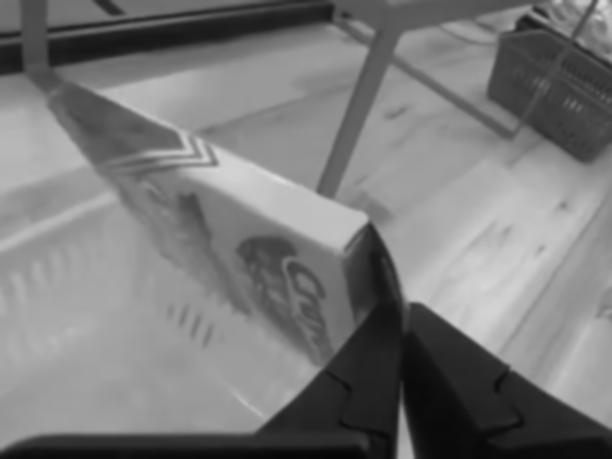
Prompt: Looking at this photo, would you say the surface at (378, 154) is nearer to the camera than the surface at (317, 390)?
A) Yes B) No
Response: B

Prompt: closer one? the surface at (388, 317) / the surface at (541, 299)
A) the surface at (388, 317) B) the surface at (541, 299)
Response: A

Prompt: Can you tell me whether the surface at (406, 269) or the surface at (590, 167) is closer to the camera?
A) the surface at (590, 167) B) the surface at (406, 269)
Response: B

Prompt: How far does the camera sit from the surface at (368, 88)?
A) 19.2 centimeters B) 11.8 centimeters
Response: A

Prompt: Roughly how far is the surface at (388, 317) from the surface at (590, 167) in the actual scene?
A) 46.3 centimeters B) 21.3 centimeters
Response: A

